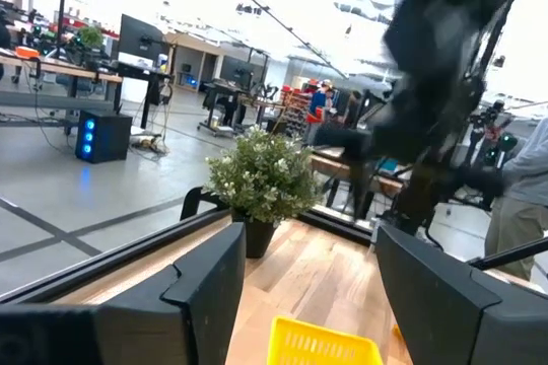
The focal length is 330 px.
In this shot, the vertical image direction of the plant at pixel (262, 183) with respect to the basket at pixel (305, 344) is up.
In distance from the camera, the plant compared with the basket at pixel (305, 344) is farther.
In image terms, to be aligned with the gripper, the plant must travel to the right.
